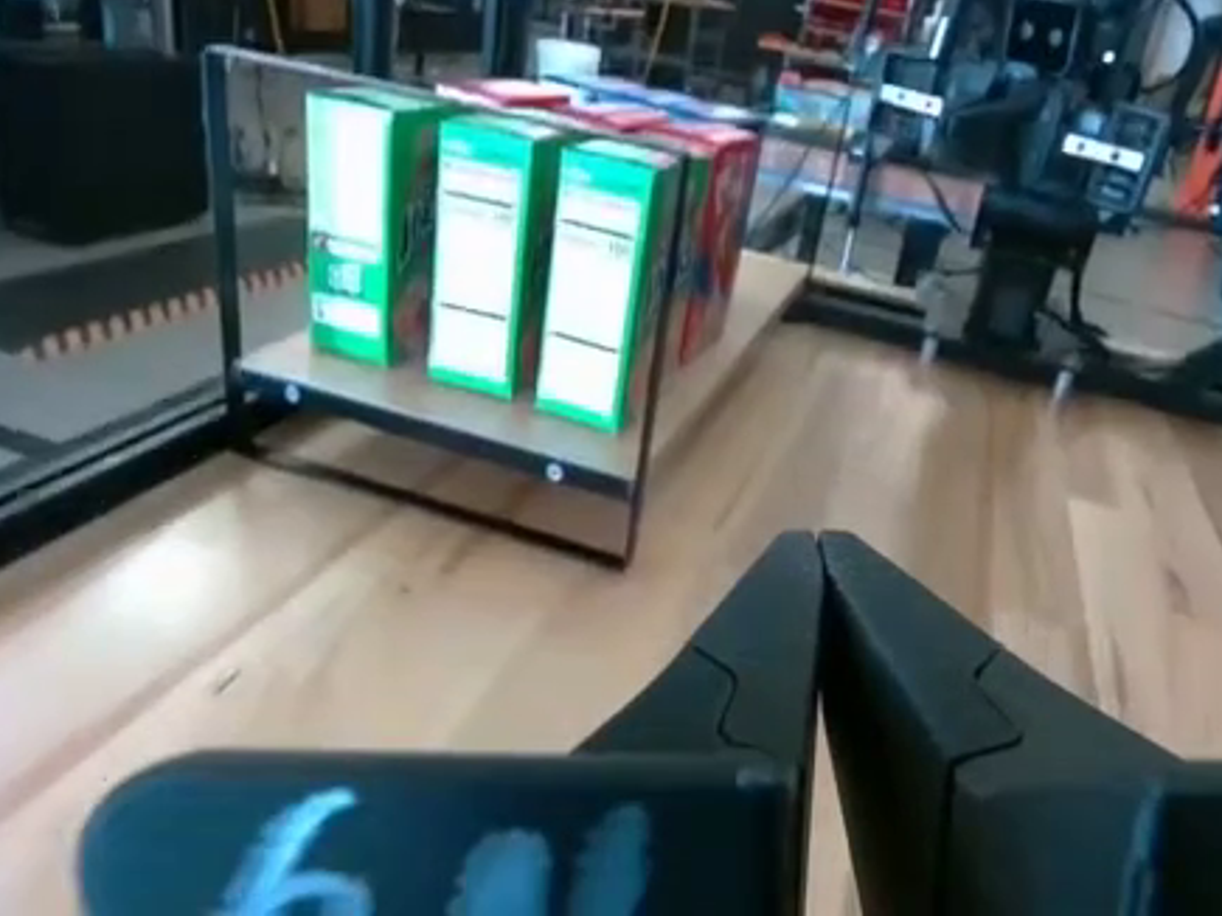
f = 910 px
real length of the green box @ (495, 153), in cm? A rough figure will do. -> 12
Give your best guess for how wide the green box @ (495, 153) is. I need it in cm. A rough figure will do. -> 5
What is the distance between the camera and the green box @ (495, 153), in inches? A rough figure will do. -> 15
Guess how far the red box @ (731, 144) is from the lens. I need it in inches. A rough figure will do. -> 19
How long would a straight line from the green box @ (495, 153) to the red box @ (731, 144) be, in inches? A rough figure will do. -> 5
